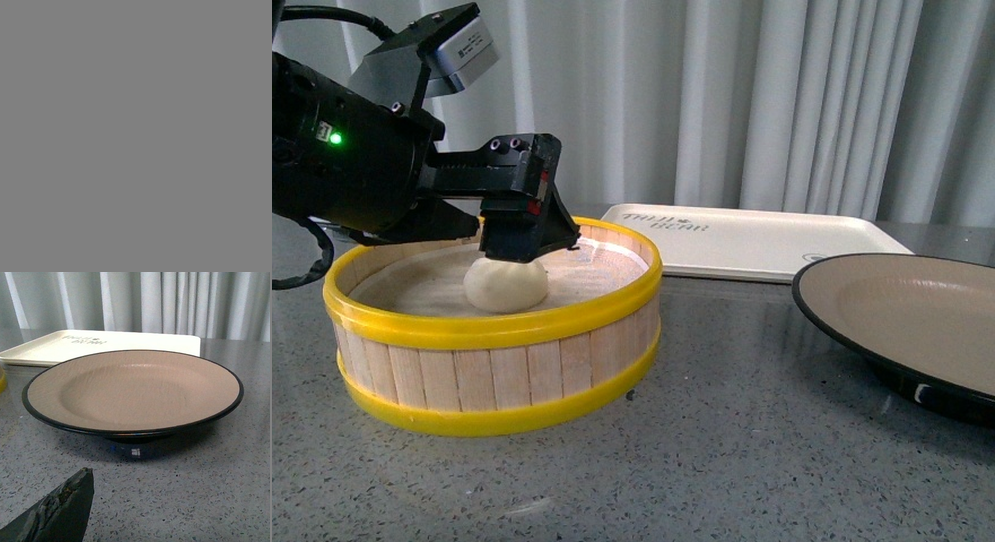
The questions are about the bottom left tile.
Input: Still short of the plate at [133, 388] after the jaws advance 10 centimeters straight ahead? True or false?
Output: True.
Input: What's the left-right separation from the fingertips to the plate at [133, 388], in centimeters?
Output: left by 5.1
